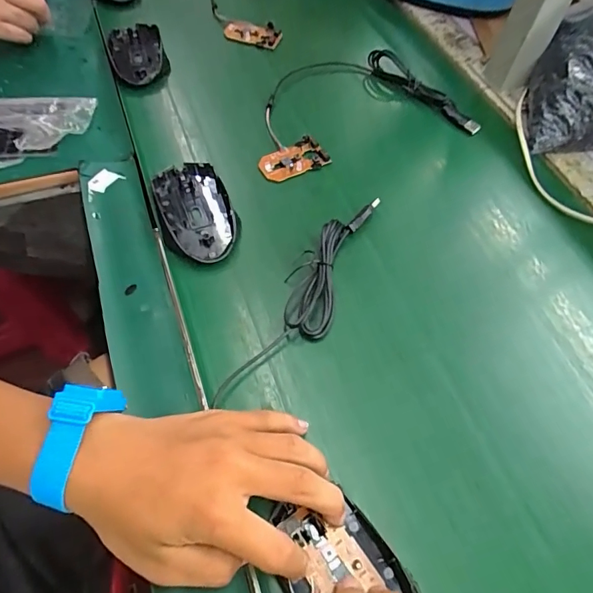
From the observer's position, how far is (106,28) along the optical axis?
1.819ft

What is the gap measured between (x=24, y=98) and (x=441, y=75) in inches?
19.12

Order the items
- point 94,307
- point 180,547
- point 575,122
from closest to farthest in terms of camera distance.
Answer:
1. point 180,547
2. point 575,122
3. point 94,307

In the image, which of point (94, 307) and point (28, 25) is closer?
point (28, 25)

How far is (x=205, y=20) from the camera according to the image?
0.581m

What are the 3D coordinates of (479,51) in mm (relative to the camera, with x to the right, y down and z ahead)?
(234, -313, 577)

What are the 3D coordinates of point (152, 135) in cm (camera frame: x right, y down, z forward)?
(-14.5, -16.2, 45.5)

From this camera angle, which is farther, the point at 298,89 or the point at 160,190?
the point at 298,89

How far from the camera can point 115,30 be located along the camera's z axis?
1.781 ft

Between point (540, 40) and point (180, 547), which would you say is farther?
point (540, 40)

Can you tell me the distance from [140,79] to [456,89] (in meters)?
0.377

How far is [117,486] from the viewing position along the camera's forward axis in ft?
0.768

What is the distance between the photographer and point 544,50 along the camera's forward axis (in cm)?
49.4

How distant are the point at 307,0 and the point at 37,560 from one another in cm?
76.6

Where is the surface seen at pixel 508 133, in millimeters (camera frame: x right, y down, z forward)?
(239, -184, 509)

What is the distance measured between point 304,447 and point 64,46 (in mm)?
541

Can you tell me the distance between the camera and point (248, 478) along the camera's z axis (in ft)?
0.800

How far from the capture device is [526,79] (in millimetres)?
524

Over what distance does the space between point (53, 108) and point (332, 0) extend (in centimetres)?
44.6

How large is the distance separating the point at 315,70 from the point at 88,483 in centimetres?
48.9

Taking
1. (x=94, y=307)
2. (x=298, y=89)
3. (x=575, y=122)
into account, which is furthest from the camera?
(x=94, y=307)

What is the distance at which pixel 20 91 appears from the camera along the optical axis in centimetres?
47.6

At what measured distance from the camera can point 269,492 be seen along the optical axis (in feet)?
0.812
